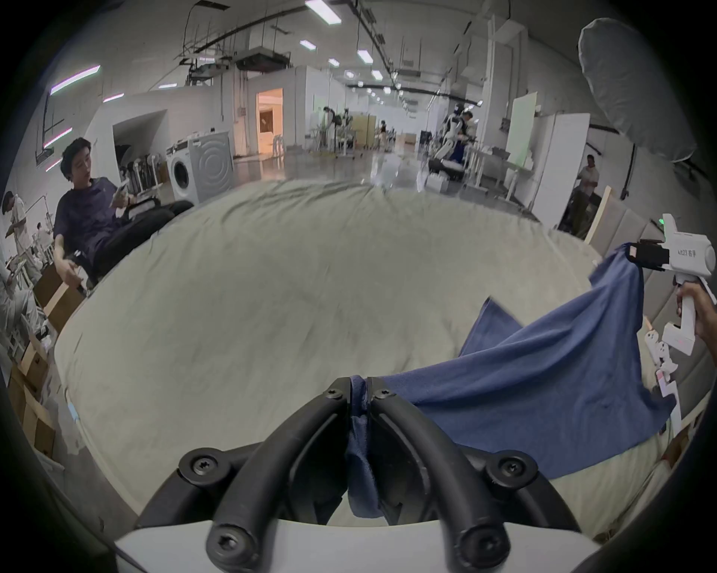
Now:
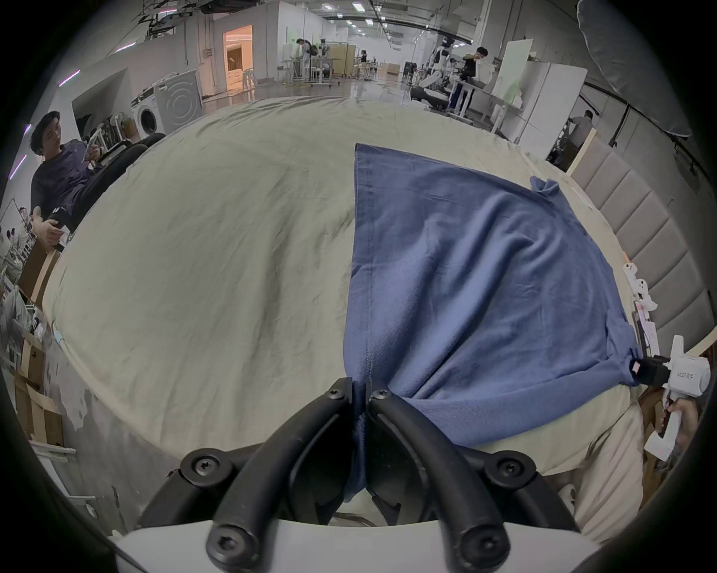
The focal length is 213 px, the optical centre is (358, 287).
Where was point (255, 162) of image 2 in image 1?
[284, 284]
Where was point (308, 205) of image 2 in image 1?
[344, 365]
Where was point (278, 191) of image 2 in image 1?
[310, 340]
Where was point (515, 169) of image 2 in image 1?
[542, 264]
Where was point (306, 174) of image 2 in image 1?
[339, 314]
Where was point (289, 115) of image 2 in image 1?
[317, 211]
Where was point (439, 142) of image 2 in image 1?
[469, 247]
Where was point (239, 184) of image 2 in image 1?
[267, 317]
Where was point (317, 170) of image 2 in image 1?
[350, 308]
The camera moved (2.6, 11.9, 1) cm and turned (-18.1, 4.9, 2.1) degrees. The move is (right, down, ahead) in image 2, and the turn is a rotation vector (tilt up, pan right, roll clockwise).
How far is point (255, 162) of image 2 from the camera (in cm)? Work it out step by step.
Same point in image 1: (284, 284)
Lens distortion: too large to triangulate
Depth by eye ≈ 31.1 cm
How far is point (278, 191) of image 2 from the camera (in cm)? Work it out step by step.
Same point in image 1: (310, 340)
Lens distortion: too large to triangulate
Depth by eye ≈ 26.4 cm
